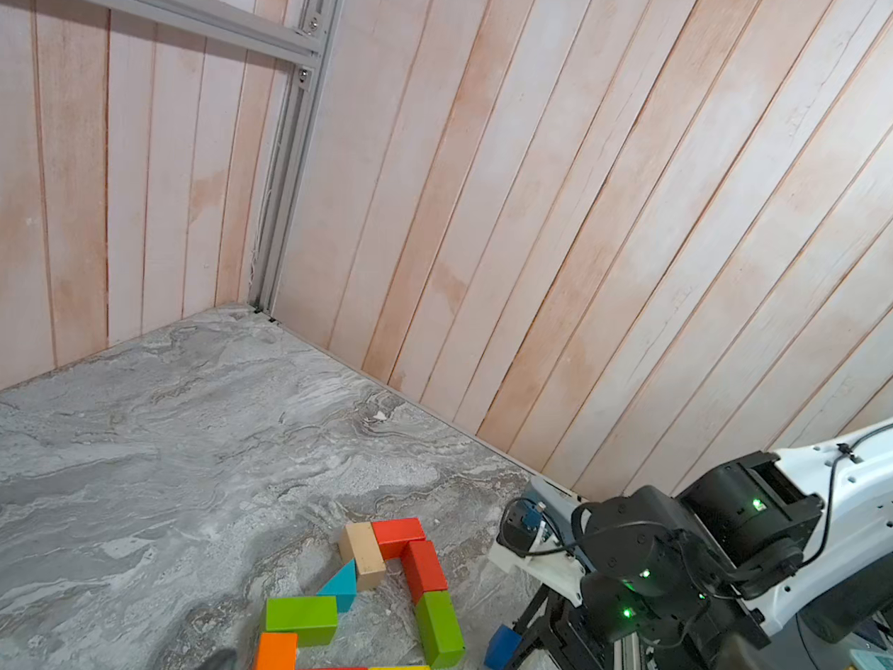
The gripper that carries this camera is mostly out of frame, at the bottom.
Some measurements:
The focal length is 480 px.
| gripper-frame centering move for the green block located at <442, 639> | left: 1.4 inches / down: 12.5 inches |
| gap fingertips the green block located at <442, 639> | 15.8 inches |
